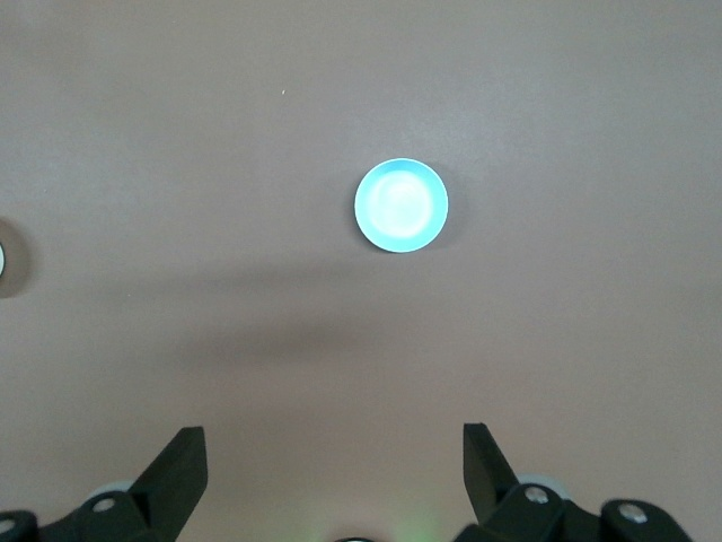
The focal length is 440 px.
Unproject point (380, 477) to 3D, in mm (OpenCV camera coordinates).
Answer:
(26, 316, 674)

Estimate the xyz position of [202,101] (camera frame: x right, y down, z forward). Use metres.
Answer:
(-0.218, -0.232, 0.585)

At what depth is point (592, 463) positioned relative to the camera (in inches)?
26.02

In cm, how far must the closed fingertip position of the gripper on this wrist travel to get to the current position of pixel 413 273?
46.6

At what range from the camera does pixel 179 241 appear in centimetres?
61.9

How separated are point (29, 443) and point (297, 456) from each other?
0.42 metres

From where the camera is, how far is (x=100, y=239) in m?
0.62

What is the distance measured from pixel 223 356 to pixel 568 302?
19.92 inches

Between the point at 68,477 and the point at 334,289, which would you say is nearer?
the point at 334,289

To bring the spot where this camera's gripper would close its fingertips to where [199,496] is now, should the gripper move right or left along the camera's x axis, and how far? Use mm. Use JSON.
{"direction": "left", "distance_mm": 43}

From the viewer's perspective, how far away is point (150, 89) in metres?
0.58

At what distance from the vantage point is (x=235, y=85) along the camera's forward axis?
581 millimetres

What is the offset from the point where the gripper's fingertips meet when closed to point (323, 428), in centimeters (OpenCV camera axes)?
(-5.1, 17.7, 49.9)

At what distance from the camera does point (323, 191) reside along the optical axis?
1.977 ft

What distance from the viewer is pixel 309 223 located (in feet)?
2.00

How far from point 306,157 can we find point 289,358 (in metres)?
0.29

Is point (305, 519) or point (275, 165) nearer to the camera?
point (275, 165)

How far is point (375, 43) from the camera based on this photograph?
1.863 feet

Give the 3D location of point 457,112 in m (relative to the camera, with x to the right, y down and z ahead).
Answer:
(0.125, -0.214, 0.580)

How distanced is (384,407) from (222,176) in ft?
1.33

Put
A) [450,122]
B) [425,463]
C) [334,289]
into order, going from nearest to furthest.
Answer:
[450,122] → [334,289] → [425,463]

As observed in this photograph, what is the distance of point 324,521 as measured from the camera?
0.69 m

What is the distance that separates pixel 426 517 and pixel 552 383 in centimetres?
28.9

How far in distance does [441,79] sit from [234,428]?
58.5 centimetres

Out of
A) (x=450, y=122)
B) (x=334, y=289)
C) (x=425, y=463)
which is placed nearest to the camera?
(x=450, y=122)

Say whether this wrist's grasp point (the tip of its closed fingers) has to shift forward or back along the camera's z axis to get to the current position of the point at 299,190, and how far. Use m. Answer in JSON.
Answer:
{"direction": "forward", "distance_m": 0.439}
